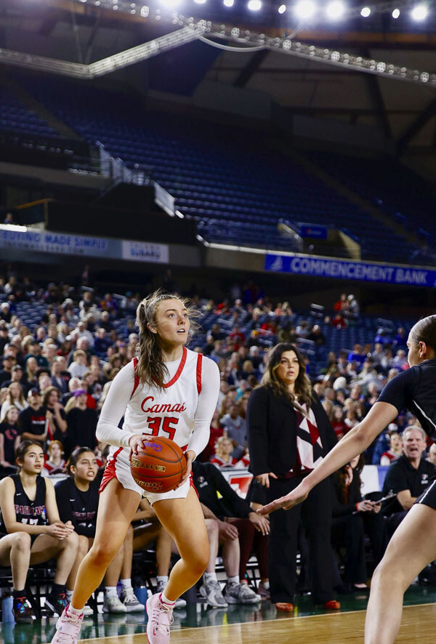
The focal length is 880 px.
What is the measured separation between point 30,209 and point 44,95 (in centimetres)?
789

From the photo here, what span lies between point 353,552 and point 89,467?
9.23ft

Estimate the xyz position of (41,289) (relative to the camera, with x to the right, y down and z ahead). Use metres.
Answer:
(-4.46, -0.81, 22.36)

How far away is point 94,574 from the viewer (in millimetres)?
4682

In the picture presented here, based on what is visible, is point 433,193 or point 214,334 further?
point 433,193

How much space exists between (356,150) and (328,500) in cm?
3271

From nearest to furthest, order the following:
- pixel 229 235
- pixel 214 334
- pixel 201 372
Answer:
1. pixel 201 372
2. pixel 214 334
3. pixel 229 235

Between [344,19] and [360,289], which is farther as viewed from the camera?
[360,289]

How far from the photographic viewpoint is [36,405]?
11.0 metres

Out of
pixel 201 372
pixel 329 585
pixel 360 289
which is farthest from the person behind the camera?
pixel 360 289

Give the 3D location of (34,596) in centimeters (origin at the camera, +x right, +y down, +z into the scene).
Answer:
(-157, 235, 754)

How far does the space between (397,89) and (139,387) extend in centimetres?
3379

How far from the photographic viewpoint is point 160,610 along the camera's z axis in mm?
4860

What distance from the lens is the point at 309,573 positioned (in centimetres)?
755

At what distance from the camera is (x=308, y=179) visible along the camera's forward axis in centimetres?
3544

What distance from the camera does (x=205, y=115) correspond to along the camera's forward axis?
35.5m

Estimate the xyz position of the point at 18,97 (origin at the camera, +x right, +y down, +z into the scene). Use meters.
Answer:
(-7.05, -7.95, 31.56)

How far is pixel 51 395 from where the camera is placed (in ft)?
36.5

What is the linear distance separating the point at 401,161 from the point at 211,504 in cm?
3282

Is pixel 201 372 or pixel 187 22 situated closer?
pixel 201 372

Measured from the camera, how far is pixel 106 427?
15.6 feet

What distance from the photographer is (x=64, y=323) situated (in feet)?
57.4

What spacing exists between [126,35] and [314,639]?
29840 millimetres
